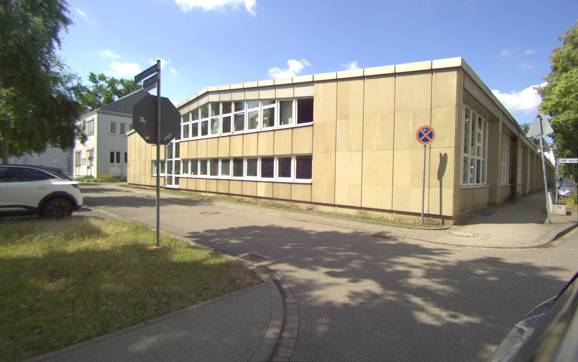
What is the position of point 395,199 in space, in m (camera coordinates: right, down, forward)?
(3.89, 0.74, 10.56)

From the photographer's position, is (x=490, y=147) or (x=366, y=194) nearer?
(x=366, y=194)

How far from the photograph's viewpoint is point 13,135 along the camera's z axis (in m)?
14.9

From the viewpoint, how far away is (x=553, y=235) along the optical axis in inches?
312

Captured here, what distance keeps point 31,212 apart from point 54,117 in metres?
8.71

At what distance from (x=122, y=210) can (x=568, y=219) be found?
54.4 ft

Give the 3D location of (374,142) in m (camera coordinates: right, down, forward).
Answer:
(3.32, -1.26, 11.11)

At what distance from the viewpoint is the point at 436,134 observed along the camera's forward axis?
30.7ft

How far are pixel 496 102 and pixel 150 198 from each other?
59.6 feet

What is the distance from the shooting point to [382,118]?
10.9 meters

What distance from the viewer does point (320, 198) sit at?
1279 centimetres

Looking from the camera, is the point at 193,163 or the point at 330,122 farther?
the point at 193,163

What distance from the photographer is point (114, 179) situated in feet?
120

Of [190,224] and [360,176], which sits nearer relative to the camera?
[190,224]

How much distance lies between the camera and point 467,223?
9.43 meters

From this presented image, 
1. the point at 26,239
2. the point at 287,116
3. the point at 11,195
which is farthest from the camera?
the point at 287,116

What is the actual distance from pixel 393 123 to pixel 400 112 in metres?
0.40

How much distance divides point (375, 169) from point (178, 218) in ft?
23.5

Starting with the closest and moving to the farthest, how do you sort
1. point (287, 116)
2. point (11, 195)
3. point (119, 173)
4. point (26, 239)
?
1. point (26, 239)
2. point (11, 195)
3. point (287, 116)
4. point (119, 173)

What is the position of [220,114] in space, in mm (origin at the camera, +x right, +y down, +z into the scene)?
(-3966, -3671, 18237)

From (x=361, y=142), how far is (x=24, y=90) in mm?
14529

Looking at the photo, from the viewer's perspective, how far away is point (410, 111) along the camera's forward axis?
10.2 meters

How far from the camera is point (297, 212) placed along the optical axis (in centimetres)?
1187
